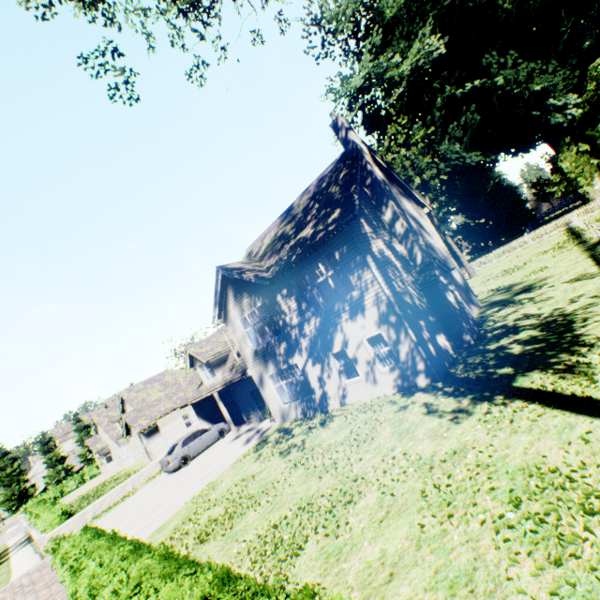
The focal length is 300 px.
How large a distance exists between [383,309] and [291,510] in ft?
23.8

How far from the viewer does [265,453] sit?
44.7ft

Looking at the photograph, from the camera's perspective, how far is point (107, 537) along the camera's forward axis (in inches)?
311

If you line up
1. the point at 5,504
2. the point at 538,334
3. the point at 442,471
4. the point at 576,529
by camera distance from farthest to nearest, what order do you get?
the point at 5,504 → the point at 538,334 → the point at 442,471 → the point at 576,529

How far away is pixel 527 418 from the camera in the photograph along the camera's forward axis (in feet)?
21.3

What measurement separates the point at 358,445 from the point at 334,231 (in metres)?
7.59

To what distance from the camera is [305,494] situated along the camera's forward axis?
8.42m

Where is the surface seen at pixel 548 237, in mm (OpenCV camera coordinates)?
(25720, -6442, 31000)

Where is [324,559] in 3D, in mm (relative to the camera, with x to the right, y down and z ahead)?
(479, 4999, 5785)

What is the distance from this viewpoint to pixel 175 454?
1938cm

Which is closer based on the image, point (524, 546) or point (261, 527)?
point (524, 546)

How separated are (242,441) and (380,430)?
36.3 ft

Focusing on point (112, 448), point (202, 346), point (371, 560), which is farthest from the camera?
point (112, 448)

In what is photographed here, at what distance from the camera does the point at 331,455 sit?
9.90 metres

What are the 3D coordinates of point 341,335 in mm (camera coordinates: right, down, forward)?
(1827, 1540, 13141)

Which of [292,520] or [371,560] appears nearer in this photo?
[371,560]

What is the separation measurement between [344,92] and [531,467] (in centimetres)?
3644

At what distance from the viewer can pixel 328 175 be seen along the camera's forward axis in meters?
16.0

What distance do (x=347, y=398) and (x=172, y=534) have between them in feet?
27.3

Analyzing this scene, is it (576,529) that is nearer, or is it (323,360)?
(576,529)

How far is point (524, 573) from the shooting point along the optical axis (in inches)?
150

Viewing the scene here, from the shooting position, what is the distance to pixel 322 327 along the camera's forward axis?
13.7 m

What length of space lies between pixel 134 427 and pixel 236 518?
23.5 meters
